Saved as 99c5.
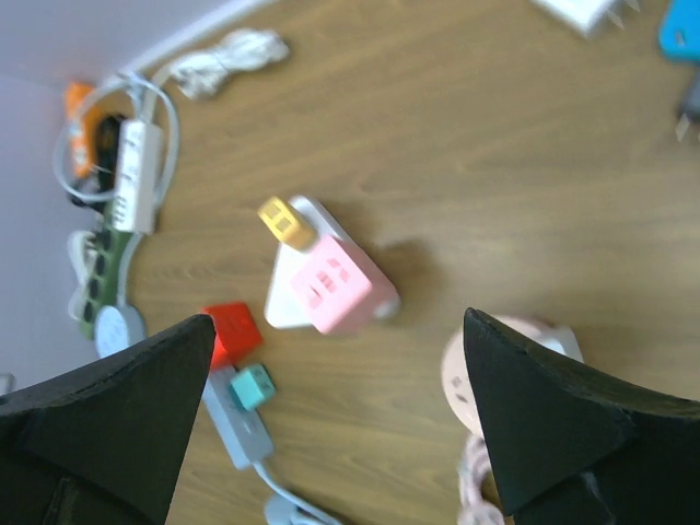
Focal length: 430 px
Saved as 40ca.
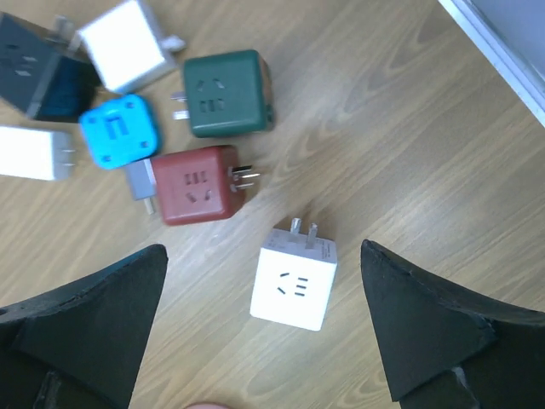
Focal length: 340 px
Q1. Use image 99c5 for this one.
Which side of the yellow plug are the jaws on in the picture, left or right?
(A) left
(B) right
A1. B

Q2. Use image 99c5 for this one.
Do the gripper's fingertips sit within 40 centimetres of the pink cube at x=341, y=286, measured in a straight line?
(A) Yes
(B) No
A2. A

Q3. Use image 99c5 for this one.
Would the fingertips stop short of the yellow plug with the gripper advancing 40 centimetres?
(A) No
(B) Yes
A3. A

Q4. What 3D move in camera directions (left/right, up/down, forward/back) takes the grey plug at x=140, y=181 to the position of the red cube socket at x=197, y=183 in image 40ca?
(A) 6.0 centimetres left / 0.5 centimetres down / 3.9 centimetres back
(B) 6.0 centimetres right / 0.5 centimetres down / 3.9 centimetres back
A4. B

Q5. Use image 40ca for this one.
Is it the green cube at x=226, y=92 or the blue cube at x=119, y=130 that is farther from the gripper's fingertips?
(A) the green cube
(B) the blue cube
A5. B

